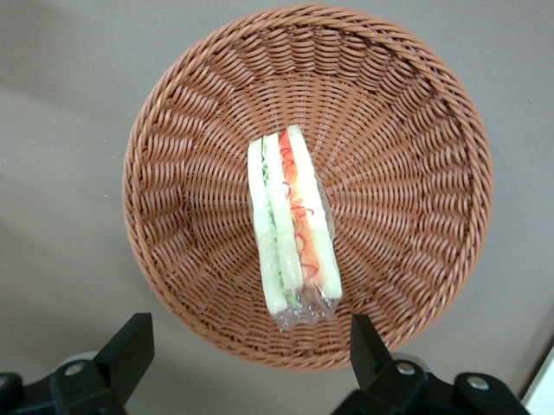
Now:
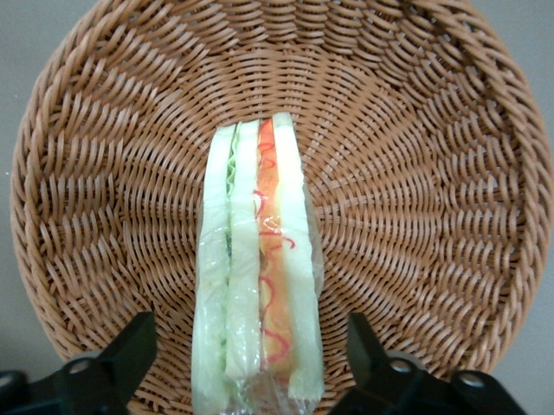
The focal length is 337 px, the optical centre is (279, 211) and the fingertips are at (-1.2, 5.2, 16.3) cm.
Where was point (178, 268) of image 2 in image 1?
[235, 245]
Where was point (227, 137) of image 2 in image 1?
[257, 148]
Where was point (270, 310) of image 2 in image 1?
[304, 252]
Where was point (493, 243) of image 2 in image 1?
[456, 195]
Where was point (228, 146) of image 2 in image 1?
[259, 154]
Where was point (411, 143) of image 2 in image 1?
[389, 130]
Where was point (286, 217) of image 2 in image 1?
[306, 196]
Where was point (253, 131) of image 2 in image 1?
[275, 141]
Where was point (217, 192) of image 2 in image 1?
[258, 186]
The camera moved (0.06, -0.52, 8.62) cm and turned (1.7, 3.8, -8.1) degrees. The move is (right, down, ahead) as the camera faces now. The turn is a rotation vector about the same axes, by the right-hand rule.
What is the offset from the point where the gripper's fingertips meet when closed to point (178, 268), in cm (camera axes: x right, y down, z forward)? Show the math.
Same point in image 1: (235, 245)
Lens distortion: small
Without the rotation = (235, 245) rotated by (-1.7, -3.8, 8.1) degrees = (207, 247)
Parallax in x = 207 − 178 = 29 px
Pixels from centre = 207 − 279 = -72 px
Depth = (focal length × move right − pixels from centre × move ahead) ÷ parallax = (337 × 0.06 − (-72) × 8.62) ÷ 29 = (20.22 − (-620.64)) ÷ 29 = 640.86 ÷ 29 = 22.1 cm
Right of the camera = (x − centre x) × depth ÷ focal length = (178 − 279) × 22.1 ÷ 337 = -6.6 cm
Down from the camera = (y − centre y) × depth ÷ focal length = (268 − 211) × 22.1 ÷ 337 = 3.7 cm
Offset = (right, down, depth) − fingertips = (-6.6, 3.7, 22.1) − (-1.2, 5.2, 16.3) = (-5.4, -1.5, 5.8) cm
Between the fingers? no
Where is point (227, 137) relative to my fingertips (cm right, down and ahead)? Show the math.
Same point in image 1: (257, 148)
Lens distortion: small
Without the rotation = (257, 148) rotated by (-1.7, -3.8, 8.1) degrees = (243, 154)
Parallax in y = 154 − 137 = 17 px
Pixels from centre = 154 − 211 = -57 px
Depth = (focal length × move down − pixels from centre × move ahead) ÷ parallax = (337 × (-0.52) − (-57) × 8.62) ÷ 17 = (-175.24 − (-491.34)) ÷ 17 = 316.1 ÷ 17 = 18.6 cm
Right of the camera = (x − centre x) × depth ÷ focal length = (227 − 279) × 18.6 ÷ 337 = -2.9 cm
Down from the camera = (y − centre y) × depth ÷ focal length = (137 − 211) × 18.6 ÷ 337 = -4.1 cm
Offset = (right, down, depth) − fingertips = (-2.9, -4.1, 18.6) − (-1.2, 5.2, 16.3) = (-1.7, -9.3, 2.3) cm
Between the fingers? no
